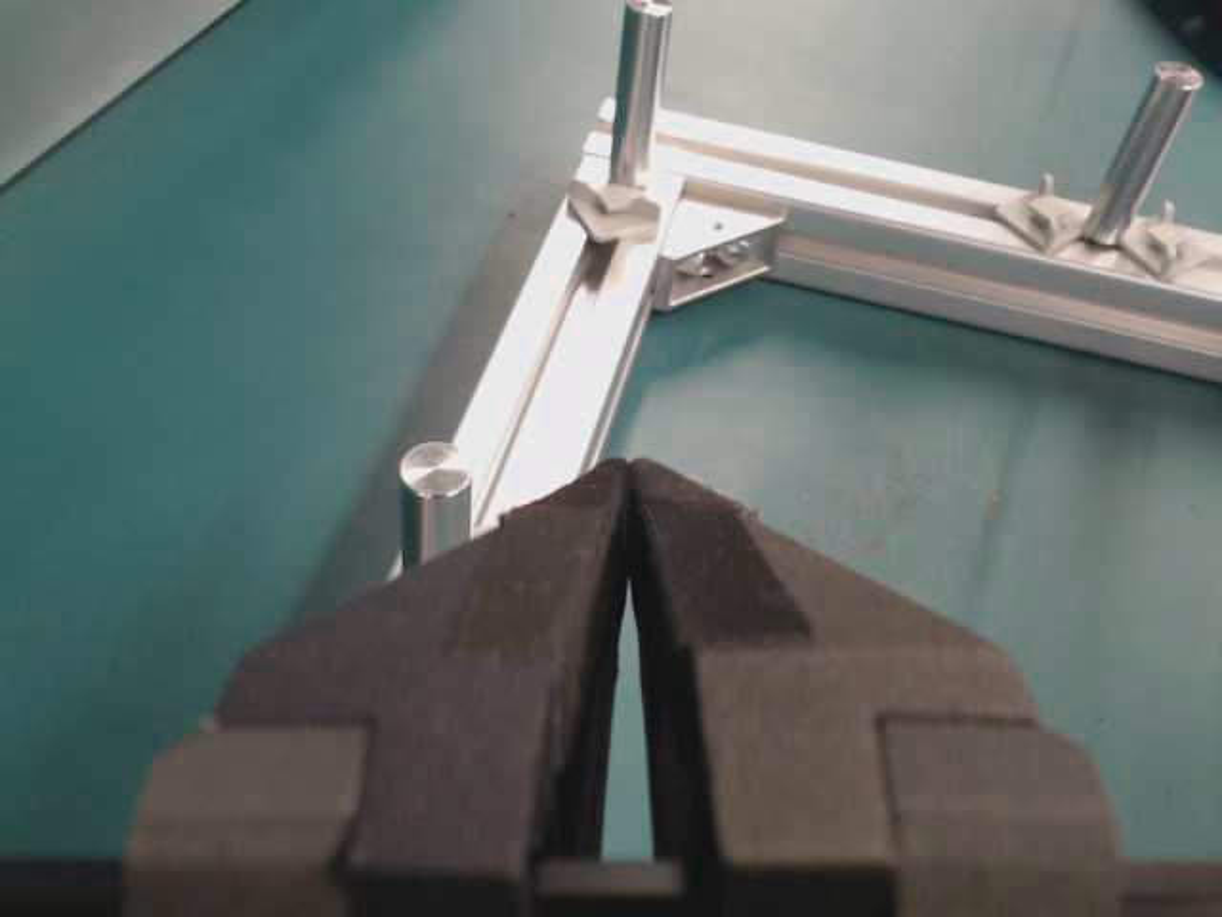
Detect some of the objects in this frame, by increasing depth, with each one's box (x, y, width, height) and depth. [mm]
- silver metal rod: [399, 443, 73, 126]; 196 mm
- silver metal rod: [1085, 61, 118, 185]; 305 mm
- silver metal rod: [611, 0, 61, 187]; 345 mm
- metal corner bracket: [454, 0, 768, 535]; 348 mm

